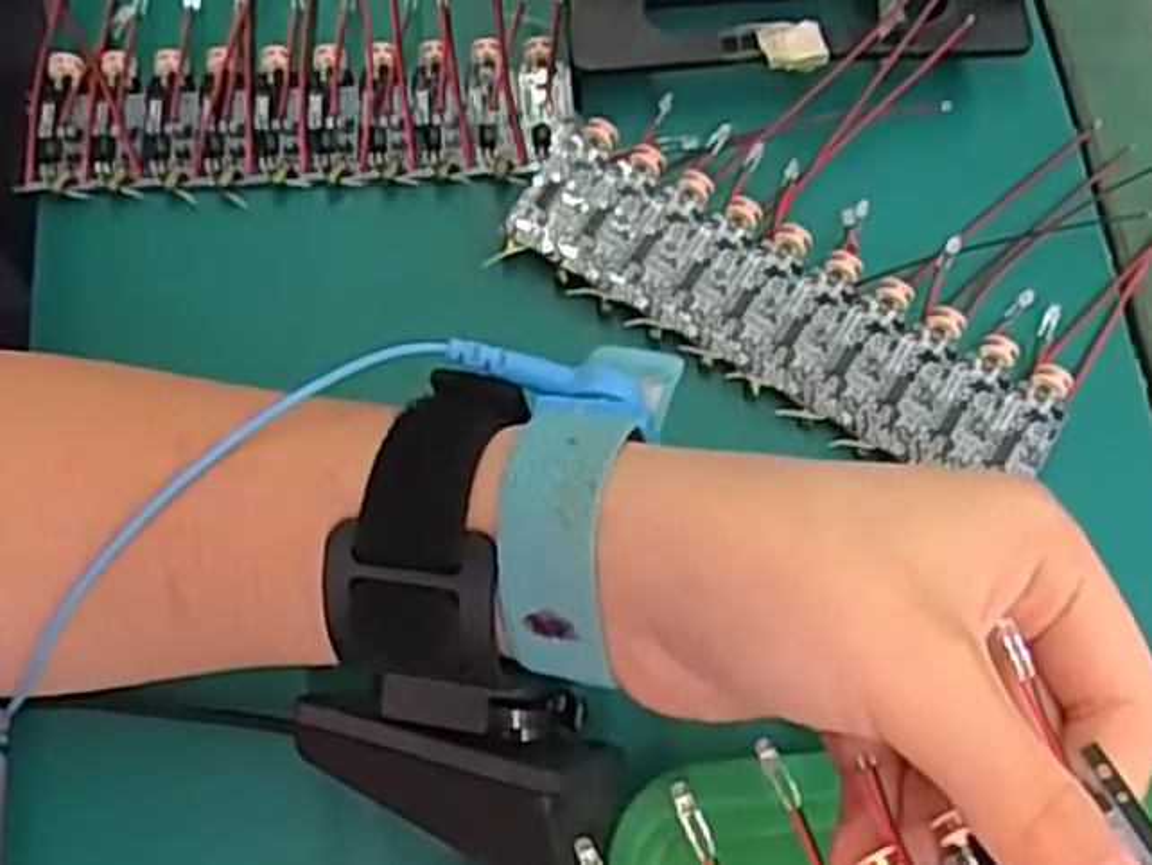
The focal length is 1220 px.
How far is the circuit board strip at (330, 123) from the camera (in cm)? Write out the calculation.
Edges: (34, 123), (571, 105)
Physical size ≈ 15.9 cm
Size in the image = √((571 - 34)² + (123 - 105)²) = 537 px
Depth = focal length · physical size / size in the image = 1220 · 15.9 / 537 = 36.1 cm
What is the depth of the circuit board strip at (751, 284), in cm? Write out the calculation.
Edges: (530, 180), (1040, 469)
Physical size ≈ 15.9 cm
Size in the image = √((1040 - 530)² + (469 - 180)²) = 586 px
Depth = focal length · physical size / size in the image = 1220 · 15.9 / 586 = 33.1 cm
